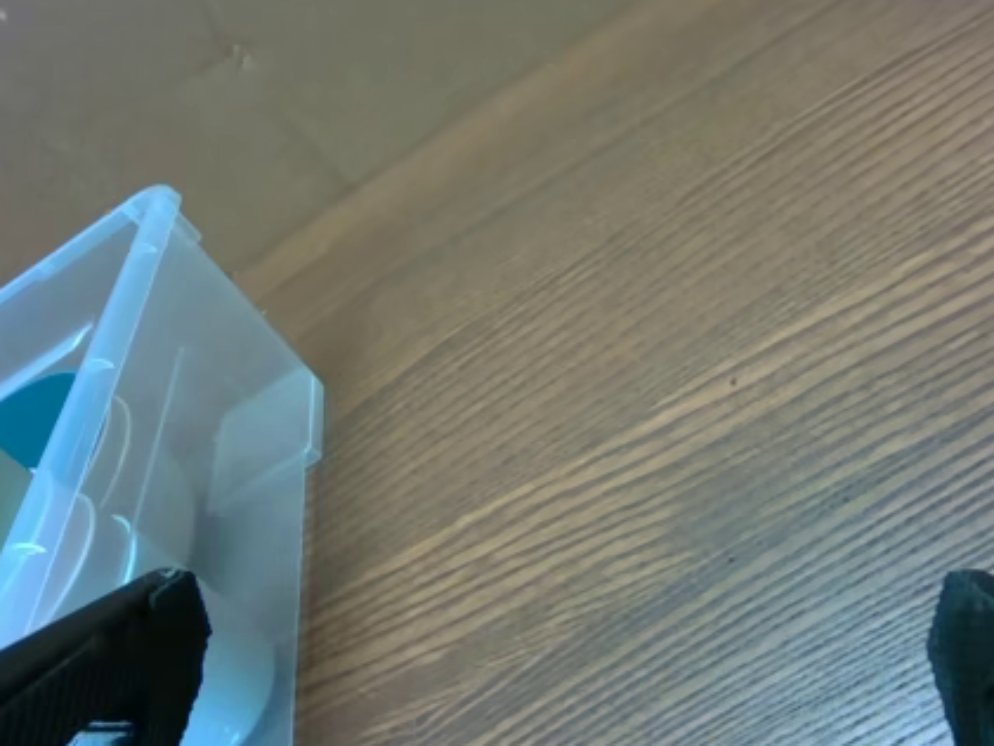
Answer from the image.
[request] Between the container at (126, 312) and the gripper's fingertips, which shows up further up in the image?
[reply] The container at (126, 312) is further up in the image.
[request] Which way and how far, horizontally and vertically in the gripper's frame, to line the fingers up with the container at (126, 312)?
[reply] Move the gripper 162 mm to the left and 39 mm down.
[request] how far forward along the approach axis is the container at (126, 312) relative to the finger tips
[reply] Looks like 189 mm.
